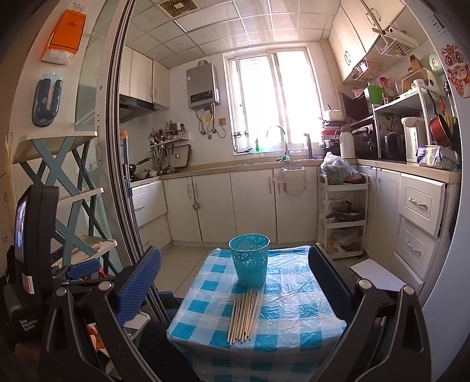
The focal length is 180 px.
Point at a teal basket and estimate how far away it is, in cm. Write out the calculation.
Location: (248, 274)
Opposite edges: (232, 258), (267, 262)
Size in pixels = sqrt((267 - 232)**2 + (262 - 258)**2) = 35 px
Real size ~ 11.2 cm
Distance = focal length * real size / size in pixels = 180 * 11.2 / 35 = 57.6 cm
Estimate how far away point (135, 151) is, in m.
2.023
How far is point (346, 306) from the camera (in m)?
0.064
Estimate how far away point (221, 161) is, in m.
2.081
